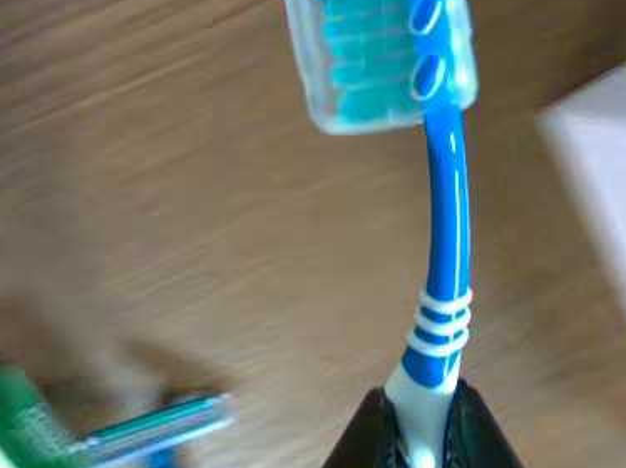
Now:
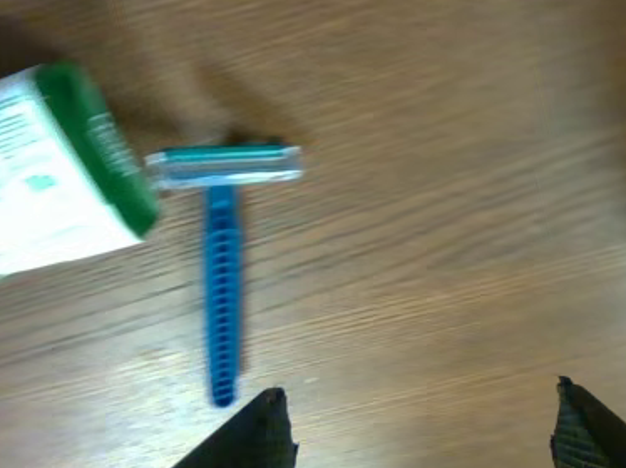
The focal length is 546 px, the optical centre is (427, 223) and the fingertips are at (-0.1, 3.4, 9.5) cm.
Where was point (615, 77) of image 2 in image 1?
[505, 271]
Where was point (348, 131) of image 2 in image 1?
[273, 368]
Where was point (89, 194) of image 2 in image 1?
out of view
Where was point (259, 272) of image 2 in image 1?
out of view
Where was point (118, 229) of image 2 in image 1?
out of view
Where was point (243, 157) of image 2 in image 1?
[177, 419]
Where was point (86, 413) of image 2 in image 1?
out of view
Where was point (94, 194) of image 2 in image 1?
out of view
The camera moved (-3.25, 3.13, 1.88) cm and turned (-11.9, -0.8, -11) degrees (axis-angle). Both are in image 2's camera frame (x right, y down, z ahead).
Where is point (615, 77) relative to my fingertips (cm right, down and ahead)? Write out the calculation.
In image 1: (505, 271)
Lens distortion: small
Corrected for the turn = (505, 271) rotated by (11.9, 0.8, 11) degrees = (513, 173)
Parallax in x = 513 - 615 = -102 px
Pixels from centre = 513 - 427 = 86 px
Depth = (focal length · move right - pixels from centre · move ahead) / parallax = (546 · (-3.25) - 86 · 1.88) / (-102) = (-1774.5 - 161.68) / (-102) = -1936.18 / (-102) = 19.0 cm
Right of the camera = (x - centre x) · depth / focal length = (615 - 427) · 19.0 / 546 = 6.5 cm
Down from the camera = (y - centre y) · depth / focal length = (77 - 223) · 19.0 / 546 = -5.1 cm
From the fingertips = (right, down, depth) - fingertips = (6.5, -5.1, 19.0) - (-0.1, 3.4, 9.5) = (6.6, -8.5, 9.5) cm
Between the fingers? no
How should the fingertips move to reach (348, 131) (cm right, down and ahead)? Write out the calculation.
In image 1: (273, 368)
Lens distortion: small
Corrected for the turn = (273, 368) rotated by (11.9, 0.8, 11) degrees = (272, 222)
Parallax in y = 222 - 131 = 91 px
Pixels from centre = 222 - 223 = -1 px
Depth = (focal length · move down - pixels from centre · move ahead) / parallax = (546 · 3.13 - (-1) · 1.88) / 91 = (1708.98 - (-1.88)) / 91 = 1710.86 / 91 = 18.8 cm
Right of the camera = (x - centre x) · depth / focal length = (348 - 427) · 18.8 / 546 = -2.7 cm
Down from the camera = (y - centre y) · depth / focal length = (131 - 223) · 18.8 / 546 = -3.2 cm
From the fingertips = (right, down, depth) - fingertips = (-2.7, -3.2, 18.8) - (-0.1, 3.4, 9.5) = (-2.6, -6.6, 9.3) cm
Between the fingers? no
